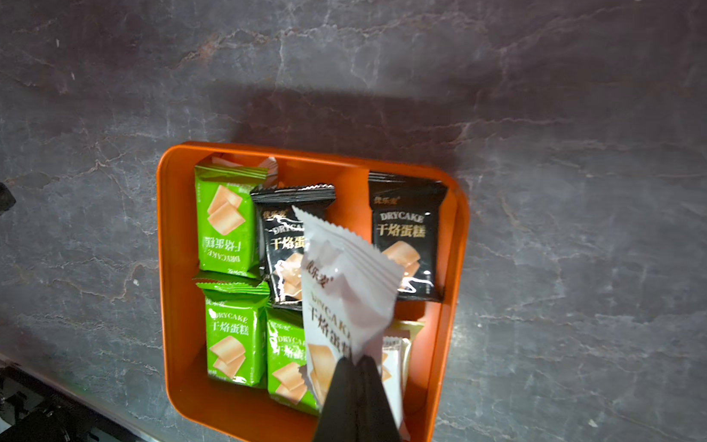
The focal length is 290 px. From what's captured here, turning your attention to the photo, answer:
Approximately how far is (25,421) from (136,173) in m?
0.305

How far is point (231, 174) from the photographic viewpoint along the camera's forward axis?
0.657 ft

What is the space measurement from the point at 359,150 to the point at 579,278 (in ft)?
0.537

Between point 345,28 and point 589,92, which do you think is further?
point 345,28

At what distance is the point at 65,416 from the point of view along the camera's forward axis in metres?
0.336

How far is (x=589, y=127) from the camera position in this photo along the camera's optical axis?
0.169 m

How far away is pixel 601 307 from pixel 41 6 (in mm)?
497

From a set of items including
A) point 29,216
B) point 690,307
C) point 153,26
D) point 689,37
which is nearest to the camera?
point 689,37

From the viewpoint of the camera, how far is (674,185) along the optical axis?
0.540 feet

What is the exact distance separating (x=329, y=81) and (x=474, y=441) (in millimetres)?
274

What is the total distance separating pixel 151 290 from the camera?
281mm

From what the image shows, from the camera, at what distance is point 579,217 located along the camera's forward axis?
18.0 centimetres

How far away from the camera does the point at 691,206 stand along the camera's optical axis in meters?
0.165

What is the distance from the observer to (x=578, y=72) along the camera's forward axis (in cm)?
16.6

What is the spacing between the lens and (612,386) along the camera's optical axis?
0.195m

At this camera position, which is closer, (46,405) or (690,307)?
(690,307)

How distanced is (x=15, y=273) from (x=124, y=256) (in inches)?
6.65

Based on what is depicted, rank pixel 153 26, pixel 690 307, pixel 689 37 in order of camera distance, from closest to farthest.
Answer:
pixel 689 37
pixel 690 307
pixel 153 26

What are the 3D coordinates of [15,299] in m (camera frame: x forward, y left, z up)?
(0.337, 0.393, -0.085)

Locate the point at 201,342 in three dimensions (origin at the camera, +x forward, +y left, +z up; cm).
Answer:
(24.2, 12.6, -9.3)

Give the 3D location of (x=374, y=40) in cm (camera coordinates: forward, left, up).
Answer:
(18.9, -1.4, 11.2)

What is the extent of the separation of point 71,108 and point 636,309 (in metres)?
0.469

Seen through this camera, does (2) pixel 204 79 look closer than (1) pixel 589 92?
No
